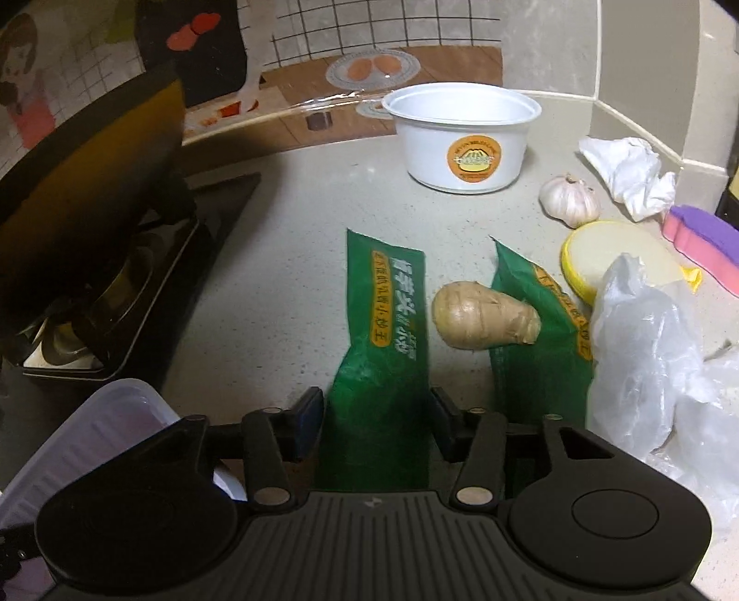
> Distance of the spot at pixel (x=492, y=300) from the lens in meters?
0.166
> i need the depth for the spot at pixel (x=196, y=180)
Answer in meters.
0.417
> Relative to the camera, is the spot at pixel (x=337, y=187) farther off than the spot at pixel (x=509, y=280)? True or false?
True
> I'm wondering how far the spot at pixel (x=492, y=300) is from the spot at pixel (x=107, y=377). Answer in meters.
0.269
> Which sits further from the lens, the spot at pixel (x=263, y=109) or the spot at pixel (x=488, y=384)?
spot at pixel (x=263, y=109)
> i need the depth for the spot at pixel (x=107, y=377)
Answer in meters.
0.194
